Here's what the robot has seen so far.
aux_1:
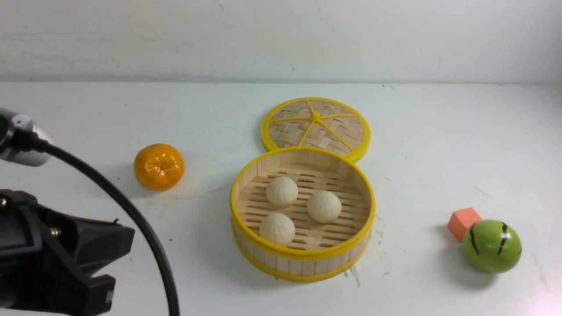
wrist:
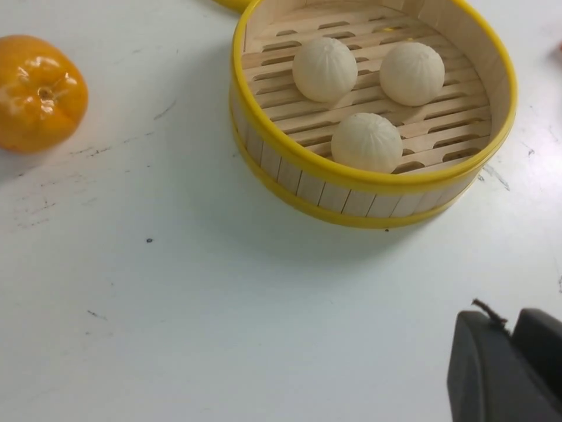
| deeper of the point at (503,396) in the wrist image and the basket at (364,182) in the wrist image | the basket at (364,182) in the wrist image |
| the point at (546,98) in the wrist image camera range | 50 cm |
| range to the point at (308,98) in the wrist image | 42 cm |
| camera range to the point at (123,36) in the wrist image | 47 cm |
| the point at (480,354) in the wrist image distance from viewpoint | 10 cm |
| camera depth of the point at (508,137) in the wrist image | 47 cm |
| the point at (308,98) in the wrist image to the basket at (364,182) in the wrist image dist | 10 cm |
